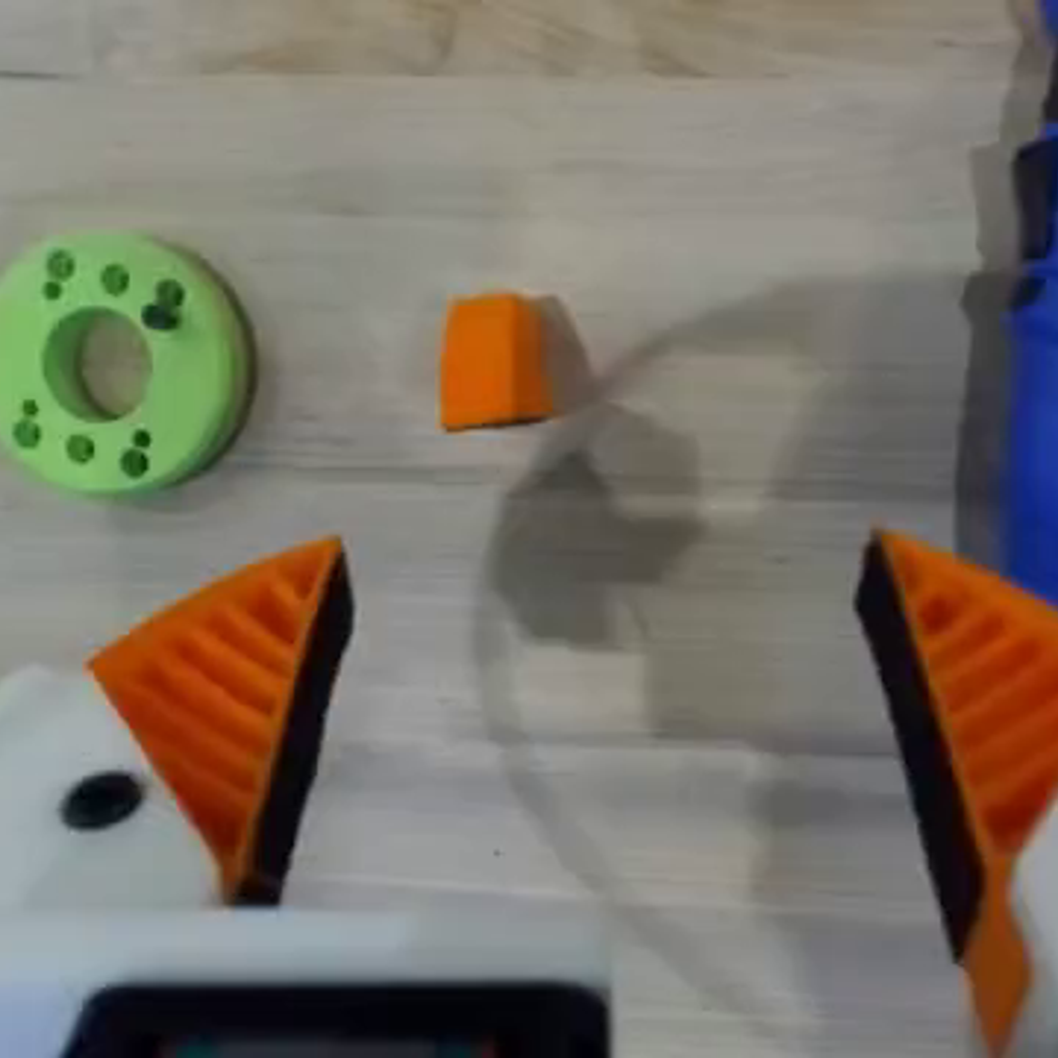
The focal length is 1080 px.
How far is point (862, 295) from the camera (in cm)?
35.5
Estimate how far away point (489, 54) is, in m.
0.357
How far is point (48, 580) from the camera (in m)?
0.388
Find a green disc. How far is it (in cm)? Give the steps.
Location: (89, 277)
Edges: (113, 233), (113, 492)
Size in the image = 492 - 233 = 259 px
Real size ≈ 8.5 cm
Depth = focal length * real size / size in the image = 1080 * 8.5 / 259 = 35.4 cm
